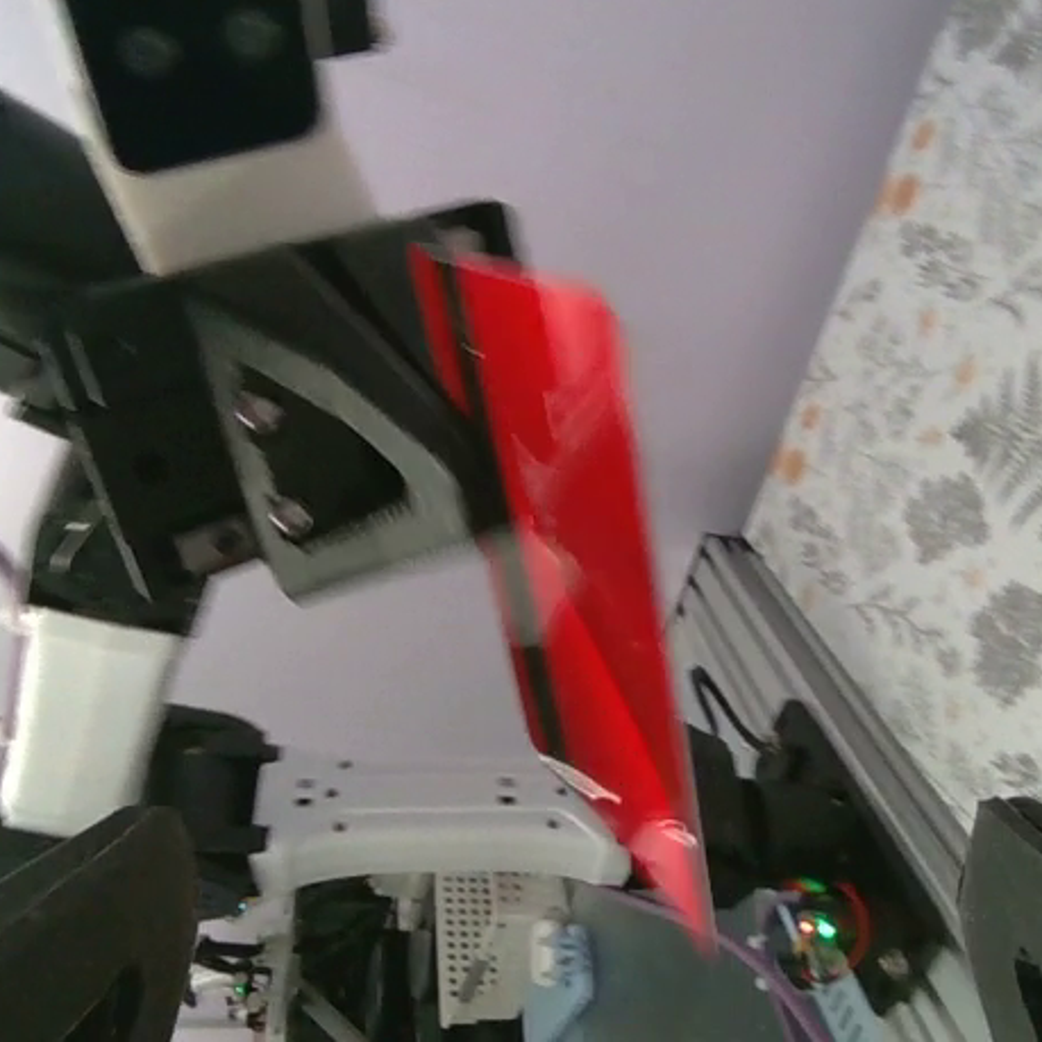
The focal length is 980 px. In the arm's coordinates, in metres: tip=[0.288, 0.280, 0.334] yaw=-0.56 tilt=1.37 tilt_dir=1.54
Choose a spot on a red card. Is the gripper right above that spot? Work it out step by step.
Red card: at (527, 350)
Going straight down, the gripper lands: right of the picture
Error right in the picture ≈ 0.011 m (measured in the arm's xy plane; from this camera angle, the point appears left of the landing spot)
Error up in the picture ≈ 0.052 m
Picture right, in the arm's axes = (cos(yaw), sin(yaw)) = (cos(-0.56), sin(-0.56)) = (0.847, -0.531)
Picture up, in the arm's axes = (-sin(yaw), cos(yaw)) = (0.531, 0.847)
Move = error right * picture right + error up * picture up = 0.011 * (0.847, -0.531) + 0.052 * (0.531, 0.847) = (0.037, 0.038) m
Target = tip + move = (0.288, 0.280) + (0.037, 0.038) = (0.325, 0.318) m
Distance to move = sqrt(0.037^2 + 0.038^2) = 0.053 m
Lined up (within 0.02 m)? 0.053 >= 0.02, so no
